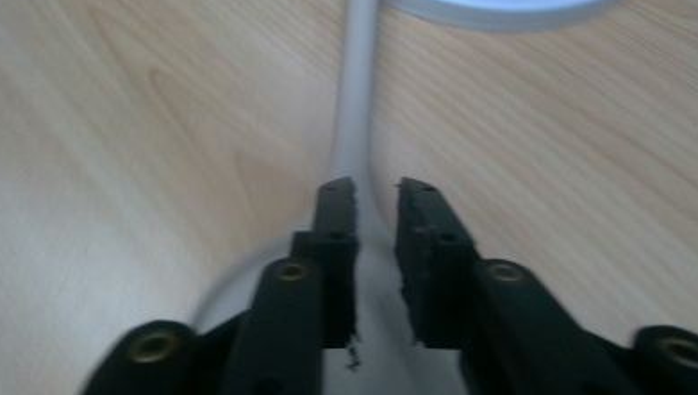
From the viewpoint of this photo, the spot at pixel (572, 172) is 163 mm away.
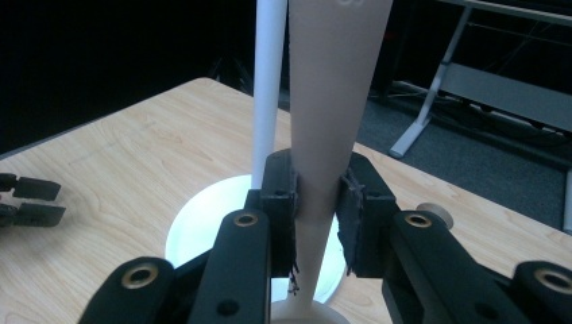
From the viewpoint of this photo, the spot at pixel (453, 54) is 1423 mm away.
